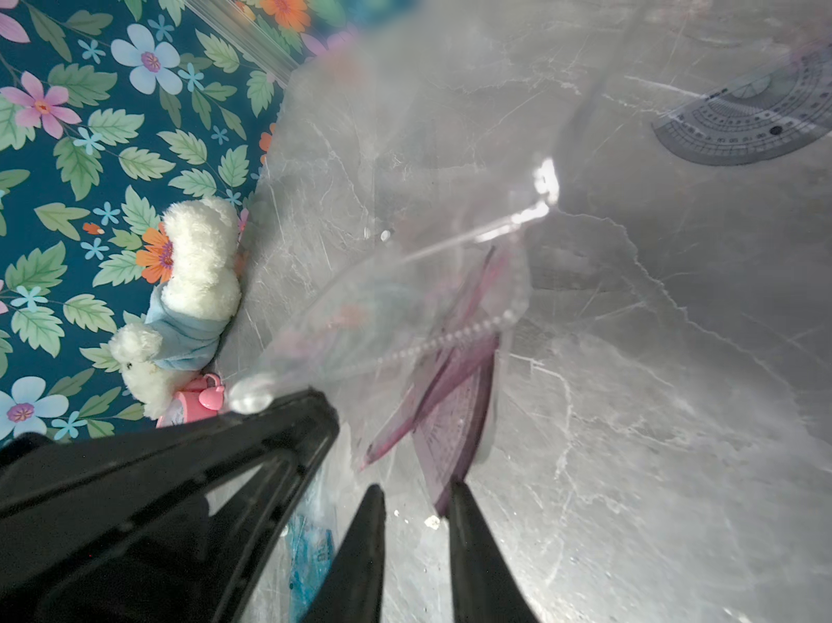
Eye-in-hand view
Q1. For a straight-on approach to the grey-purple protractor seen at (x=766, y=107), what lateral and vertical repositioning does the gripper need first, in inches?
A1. 8.2 right, 3.7 up

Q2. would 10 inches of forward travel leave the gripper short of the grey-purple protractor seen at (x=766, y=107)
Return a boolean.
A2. False

